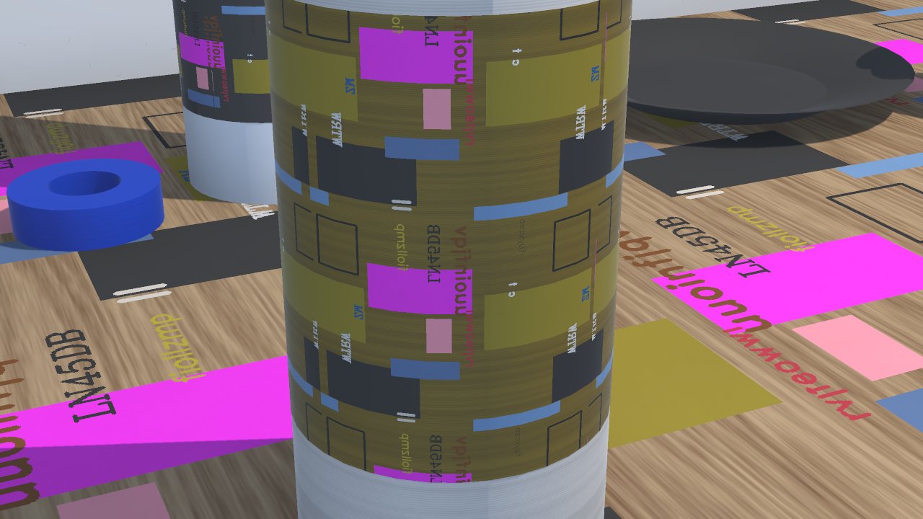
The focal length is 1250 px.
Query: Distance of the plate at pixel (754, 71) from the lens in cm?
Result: 78.9
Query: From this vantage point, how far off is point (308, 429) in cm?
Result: 32.2
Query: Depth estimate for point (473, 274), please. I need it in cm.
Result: 28.4
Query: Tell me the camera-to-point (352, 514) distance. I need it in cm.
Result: 31.9
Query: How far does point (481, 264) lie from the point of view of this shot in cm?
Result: 28.3
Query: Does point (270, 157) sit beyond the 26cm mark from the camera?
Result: yes
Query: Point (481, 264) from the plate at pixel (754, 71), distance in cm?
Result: 55.0
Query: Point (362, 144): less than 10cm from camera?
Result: no
